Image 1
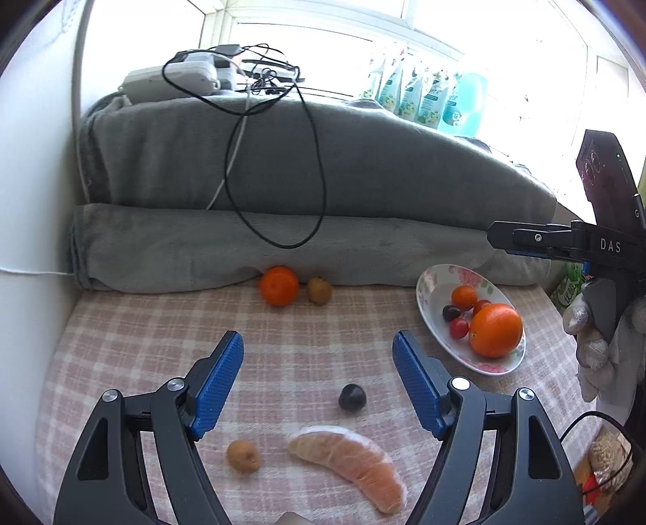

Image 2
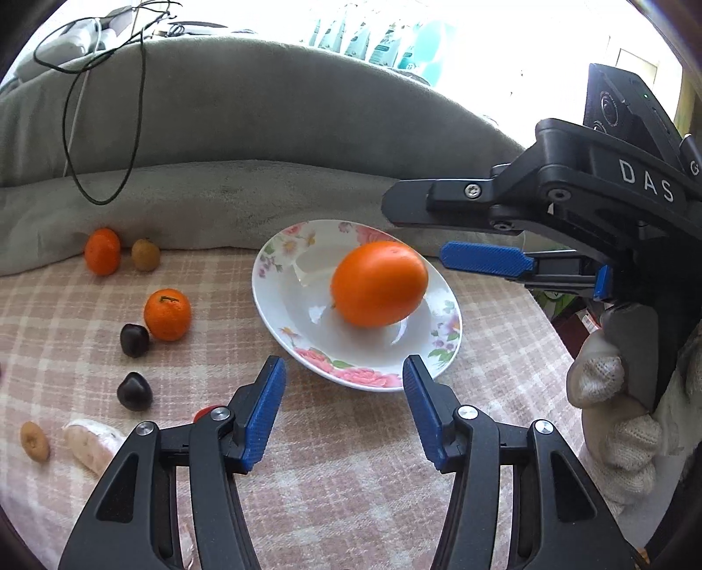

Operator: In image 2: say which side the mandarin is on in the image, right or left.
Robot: left
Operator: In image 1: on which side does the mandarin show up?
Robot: right
